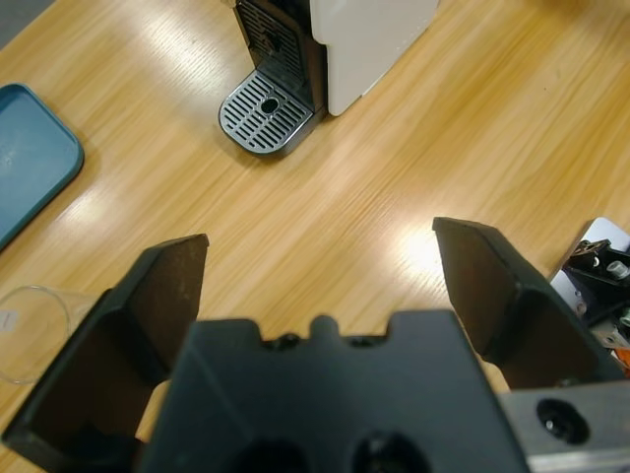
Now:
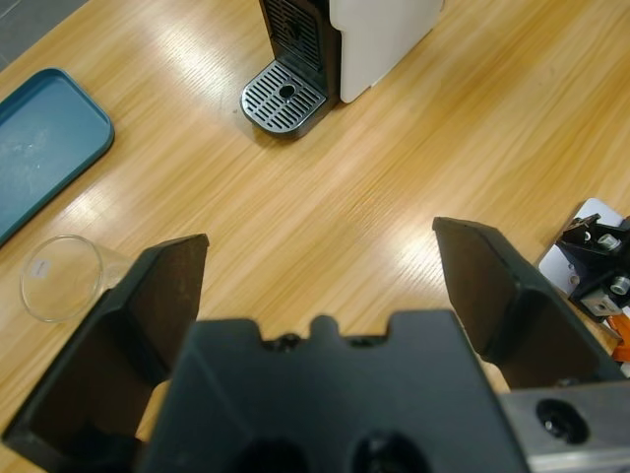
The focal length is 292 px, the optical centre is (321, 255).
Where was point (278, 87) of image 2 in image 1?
[259, 101]
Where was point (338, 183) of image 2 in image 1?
[328, 205]
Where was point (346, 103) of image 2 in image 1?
[334, 116]
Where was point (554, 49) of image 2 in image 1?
[560, 49]
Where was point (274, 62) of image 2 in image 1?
[254, 72]
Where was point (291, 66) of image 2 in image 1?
[274, 77]
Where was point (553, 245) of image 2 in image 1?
[559, 270]
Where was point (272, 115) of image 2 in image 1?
[254, 133]
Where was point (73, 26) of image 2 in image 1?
[37, 34]
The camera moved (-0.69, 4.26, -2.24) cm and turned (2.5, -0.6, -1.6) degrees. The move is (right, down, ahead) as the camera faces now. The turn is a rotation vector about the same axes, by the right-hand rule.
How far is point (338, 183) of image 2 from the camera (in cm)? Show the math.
Same point in image 1: (328, 205)
Lens distortion: small
With the camera's turn undone = (328, 205) rotated by (-2.5, 0.6, 1.6) degrees = (332, 218)
Parallax in y = 218 - 183 = 35 px
Pixels from centre = 218 - 255 = -37 px
Depth = (focal length * move down - pixels from centre * move ahead) / parallax = (292 * 4.26 - (-37) * (-2.24)) / 35 = (1243.92 - 82.88) / 35 = 1161.04 / 35 = 33.2 cm
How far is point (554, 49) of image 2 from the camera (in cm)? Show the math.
Same point in image 1: (560, 49)
Lens distortion: too large to triangulate
Depth: about 36.2 cm
